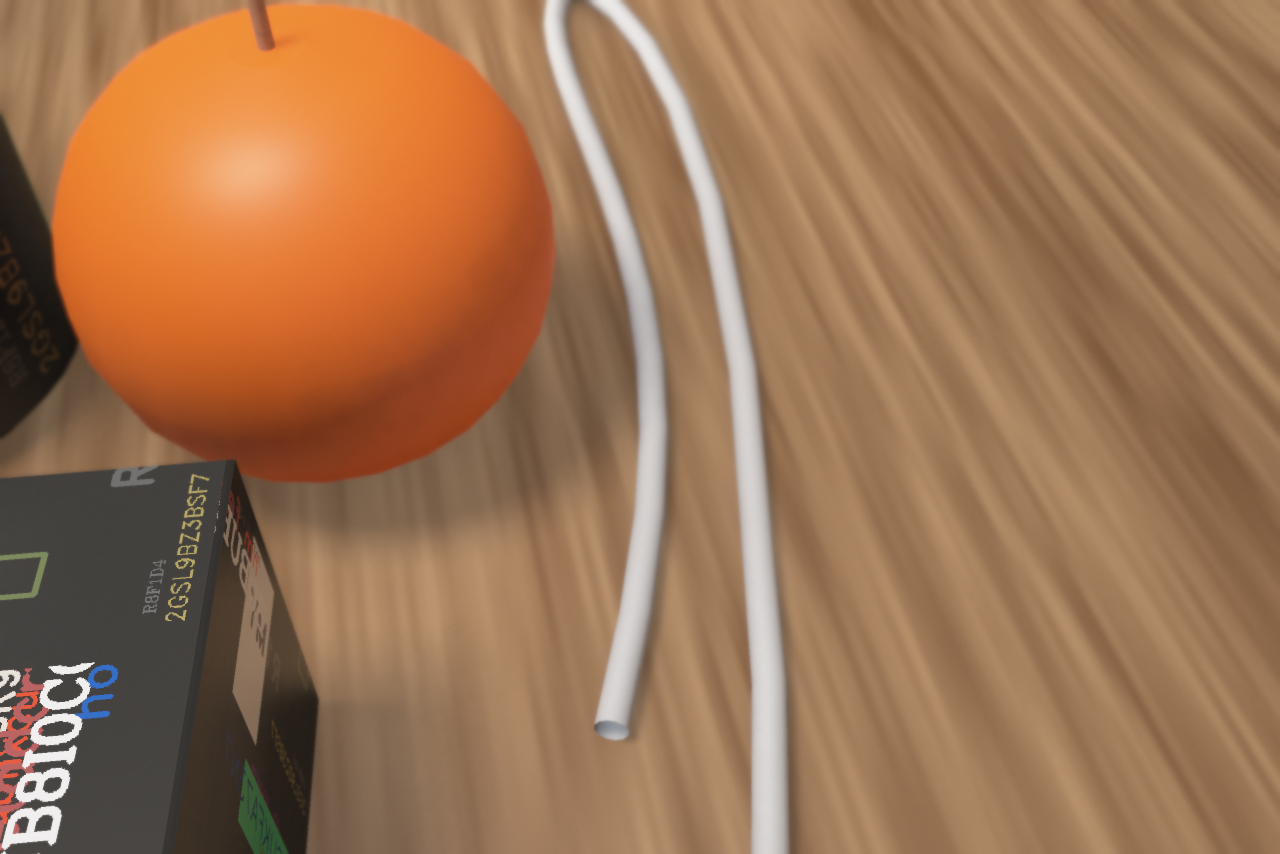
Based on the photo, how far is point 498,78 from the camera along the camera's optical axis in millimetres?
321

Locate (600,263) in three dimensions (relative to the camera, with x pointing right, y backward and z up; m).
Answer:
(-0.008, -0.271, 0.034)

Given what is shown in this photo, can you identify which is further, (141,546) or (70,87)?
(70,87)

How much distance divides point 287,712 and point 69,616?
4.1 cm

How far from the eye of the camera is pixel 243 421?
192mm

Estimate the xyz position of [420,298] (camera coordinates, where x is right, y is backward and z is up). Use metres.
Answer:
(-0.031, -0.188, 0.018)

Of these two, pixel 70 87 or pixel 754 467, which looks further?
pixel 70 87

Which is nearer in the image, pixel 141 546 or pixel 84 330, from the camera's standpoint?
pixel 141 546

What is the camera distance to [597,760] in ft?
0.63

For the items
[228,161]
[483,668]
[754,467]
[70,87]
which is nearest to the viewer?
[228,161]

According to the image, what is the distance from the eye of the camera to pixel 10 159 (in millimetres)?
223

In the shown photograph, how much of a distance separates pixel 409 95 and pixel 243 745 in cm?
9.4

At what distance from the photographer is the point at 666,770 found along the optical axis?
0.625 feet

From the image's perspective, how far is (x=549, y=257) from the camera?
0.21 meters

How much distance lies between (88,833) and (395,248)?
88 mm

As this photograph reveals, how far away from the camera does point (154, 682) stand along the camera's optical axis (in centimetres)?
13.7

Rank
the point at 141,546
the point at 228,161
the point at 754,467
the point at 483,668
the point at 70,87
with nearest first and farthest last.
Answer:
the point at 141,546, the point at 228,161, the point at 483,668, the point at 754,467, the point at 70,87

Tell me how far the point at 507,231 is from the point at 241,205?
3.9cm

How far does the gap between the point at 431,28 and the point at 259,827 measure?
0.771ft

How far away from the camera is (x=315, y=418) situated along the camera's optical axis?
192 millimetres

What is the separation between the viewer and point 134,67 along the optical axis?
19.8cm

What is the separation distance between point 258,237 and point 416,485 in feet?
0.21

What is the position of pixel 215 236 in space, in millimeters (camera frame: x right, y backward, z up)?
(-58, -179, 26)
